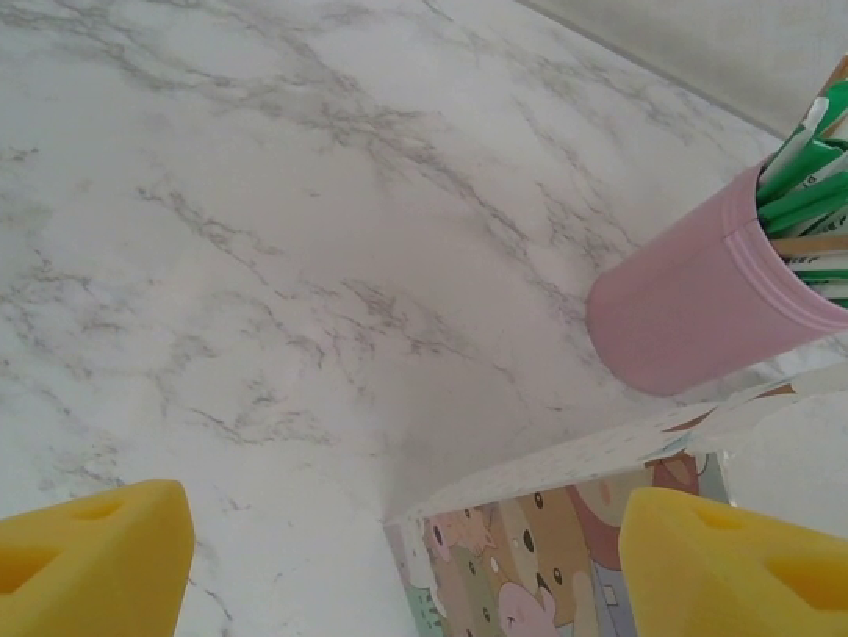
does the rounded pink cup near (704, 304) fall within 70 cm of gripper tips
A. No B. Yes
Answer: B
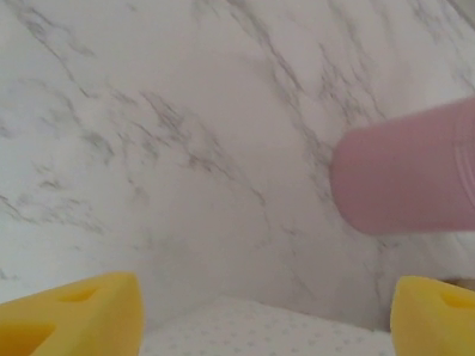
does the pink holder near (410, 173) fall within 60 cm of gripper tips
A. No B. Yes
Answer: B
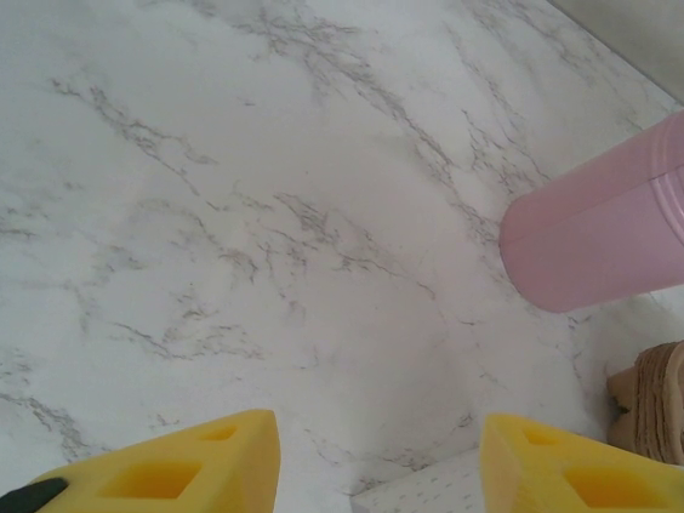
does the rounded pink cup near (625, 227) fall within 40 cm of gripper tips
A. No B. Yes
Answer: B
